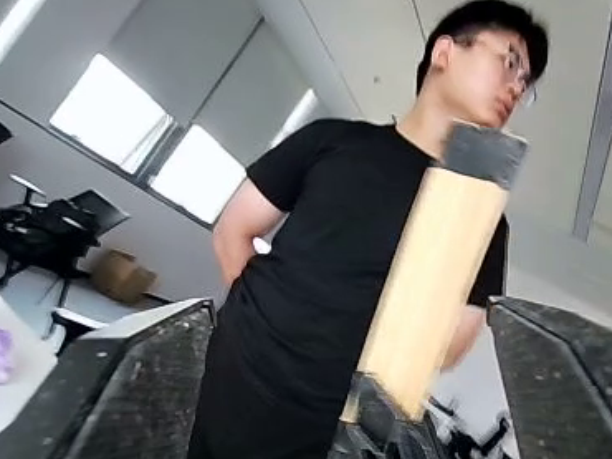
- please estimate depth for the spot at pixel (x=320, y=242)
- 854 mm
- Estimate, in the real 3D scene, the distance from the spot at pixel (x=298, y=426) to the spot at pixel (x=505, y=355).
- 760 mm
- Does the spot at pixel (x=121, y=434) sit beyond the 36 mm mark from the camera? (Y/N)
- Y
